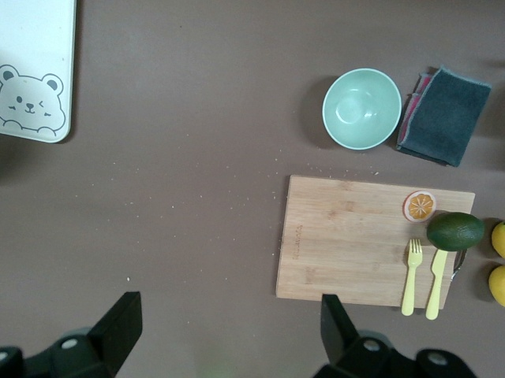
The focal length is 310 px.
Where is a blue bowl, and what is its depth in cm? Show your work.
Position in the image: (361, 105)
Edge pixels: (362, 68), (362, 149)
Size in pixels = 149 - 68 = 81 px
Real size ≈ 11.9 cm
Distance = focal length × real size / size in pixels = 310 × 11.9 / 81 = 45.5 cm
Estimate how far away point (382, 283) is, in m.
0.571
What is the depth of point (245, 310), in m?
0.601
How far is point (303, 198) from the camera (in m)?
0.532
